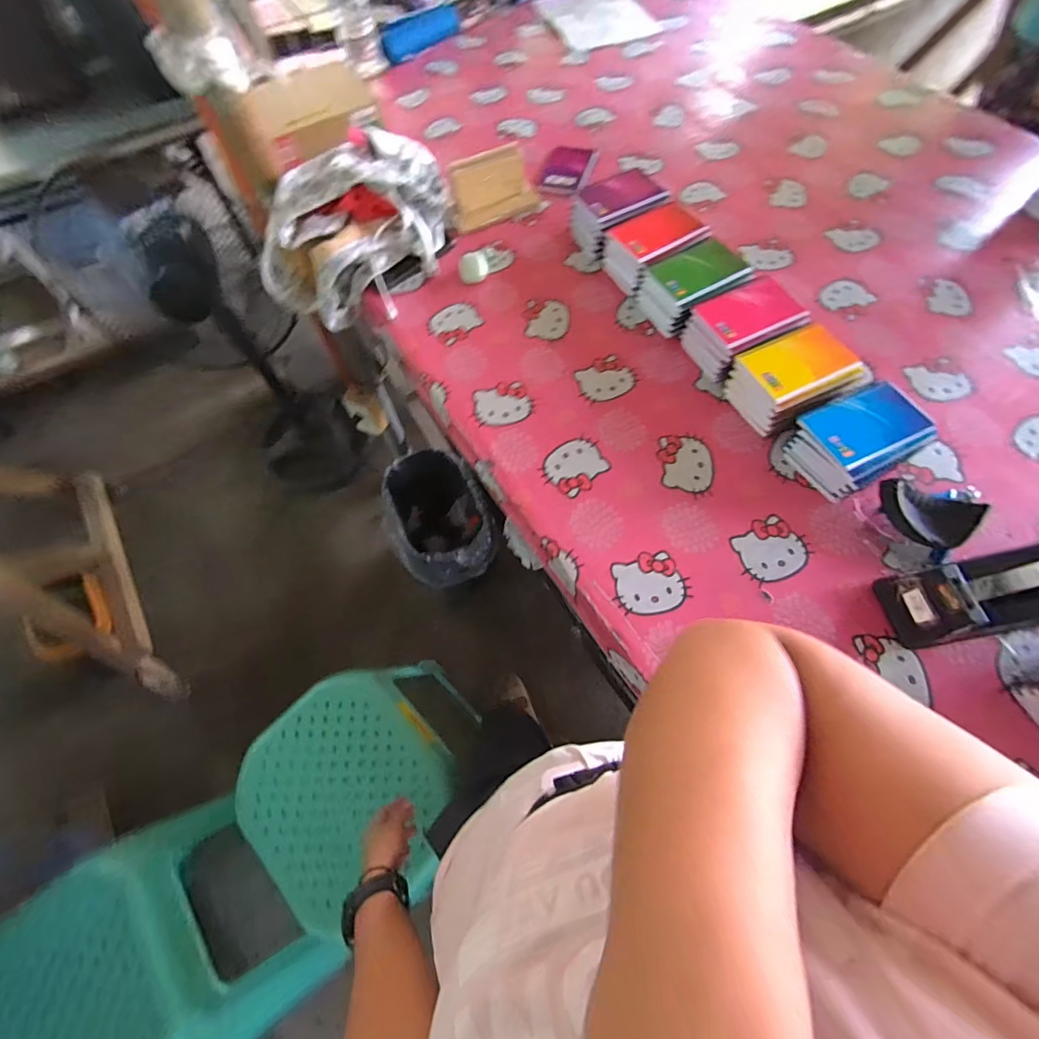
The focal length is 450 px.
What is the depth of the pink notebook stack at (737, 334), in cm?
64.4
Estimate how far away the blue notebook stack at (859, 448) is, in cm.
56.3
